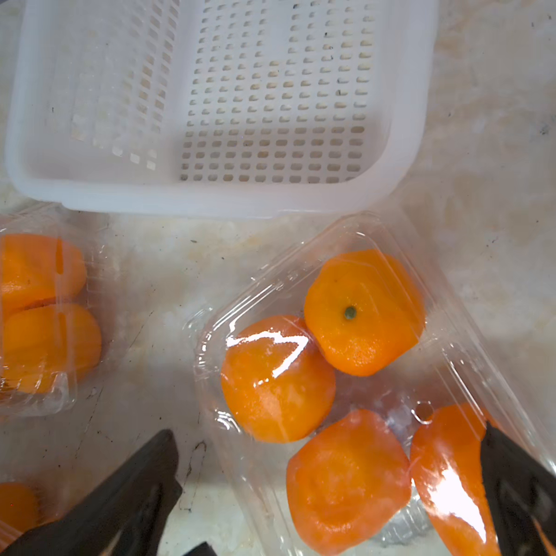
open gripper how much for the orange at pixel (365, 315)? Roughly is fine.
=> Looks like 7 cm.
